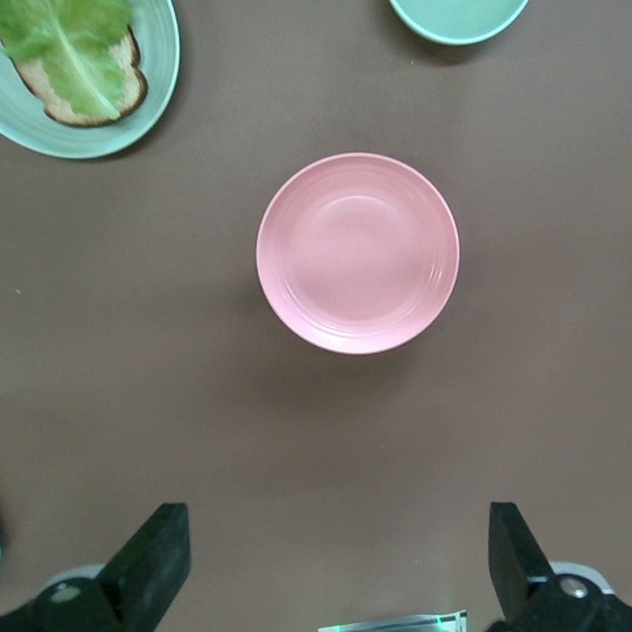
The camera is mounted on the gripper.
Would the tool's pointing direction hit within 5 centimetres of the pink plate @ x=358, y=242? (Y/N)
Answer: N
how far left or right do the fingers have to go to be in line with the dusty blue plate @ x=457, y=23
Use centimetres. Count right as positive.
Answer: 8.5
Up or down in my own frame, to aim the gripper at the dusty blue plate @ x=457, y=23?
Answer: up
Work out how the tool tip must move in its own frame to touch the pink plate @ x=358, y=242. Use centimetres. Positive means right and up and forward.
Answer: (-0.4, 11.0, 36.2)
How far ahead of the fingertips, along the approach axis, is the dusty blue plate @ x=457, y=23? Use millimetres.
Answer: 317
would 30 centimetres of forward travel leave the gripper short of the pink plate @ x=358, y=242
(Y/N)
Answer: Y
